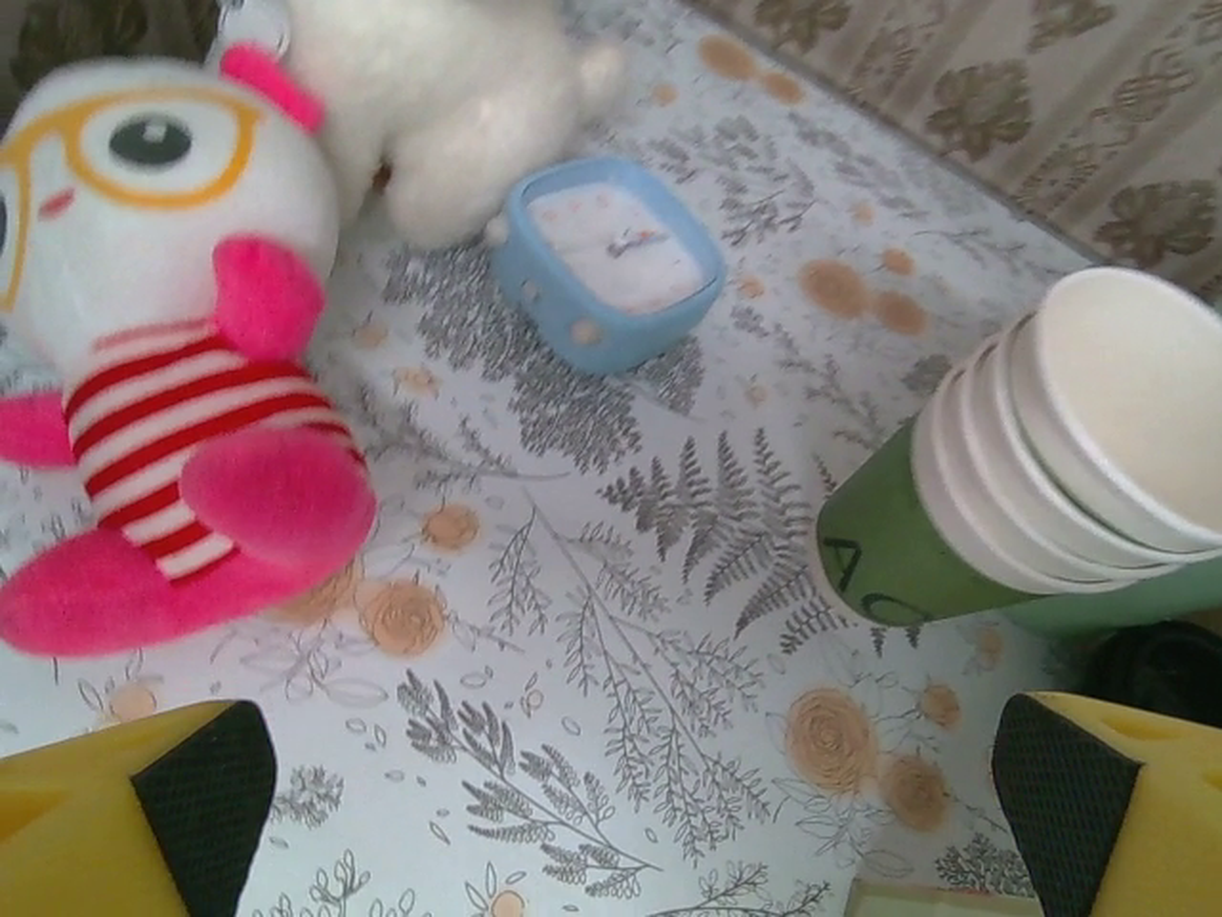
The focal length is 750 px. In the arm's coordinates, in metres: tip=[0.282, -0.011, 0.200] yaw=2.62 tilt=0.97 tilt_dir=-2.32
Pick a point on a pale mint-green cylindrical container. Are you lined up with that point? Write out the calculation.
Pale mint-green cylindrical container: pixel (1190, 591)
Going straight down, the gripper lands at: (459, 803)
Gap right in the image ≈ 0.268 m
Gap up in the image ≈ 0.074 m
Image right, in the arm's axes = (cos(yaw), sin(yaw)) = (cos(2.62), sin(2.62)) = (-0.867, 0.498)
Image up, in the arm's axes = (-sin(yaw), cos(yaw)) = (-0.498, -0.867)
Move = gap right * image right + gap up * image up = 0.268 * (-0.867, 0.498) + 0.074 * (-0.498, -0.867) = (-0.269, 0.069) m
Target = tip + move = (0.282, -0.011) + (-0.269, 0.069) = (0.013, 0.058) m
Length of the move = sqrt((-0.269)^2 + 0.069^2) = 0.278 m
Lined up (within 0.02 m)? 0.278 >= 0.02, so no
